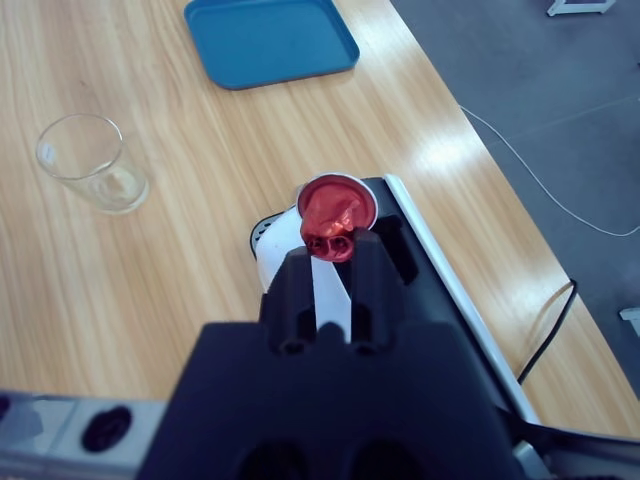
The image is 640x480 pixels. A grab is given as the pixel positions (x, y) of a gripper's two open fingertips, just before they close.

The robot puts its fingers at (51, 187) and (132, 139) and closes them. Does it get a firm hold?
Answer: Yes

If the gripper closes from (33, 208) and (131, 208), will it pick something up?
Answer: No

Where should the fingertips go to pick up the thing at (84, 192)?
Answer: [[50, 188], [133, 137]]

